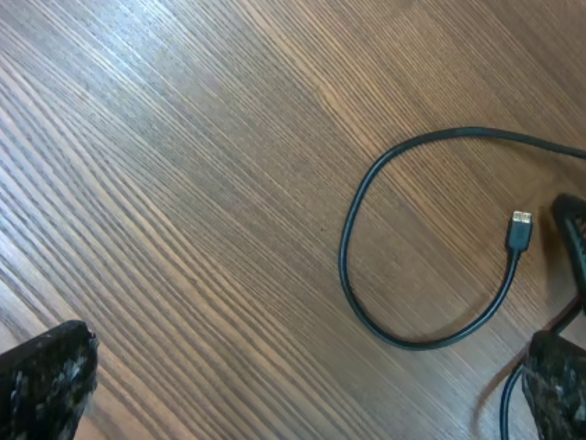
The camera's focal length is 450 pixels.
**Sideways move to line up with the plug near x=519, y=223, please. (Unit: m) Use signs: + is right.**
0.146

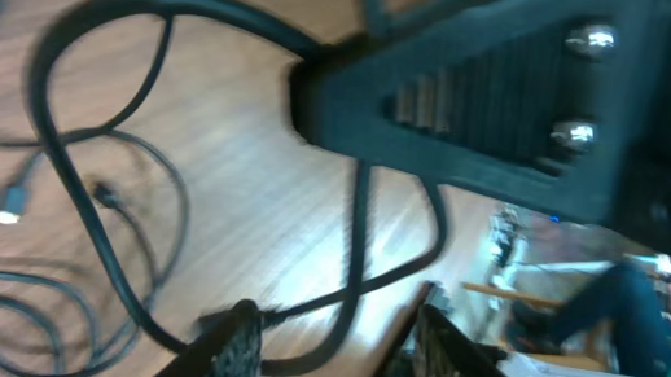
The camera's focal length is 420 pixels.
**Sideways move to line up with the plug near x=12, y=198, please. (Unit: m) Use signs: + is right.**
-0.242

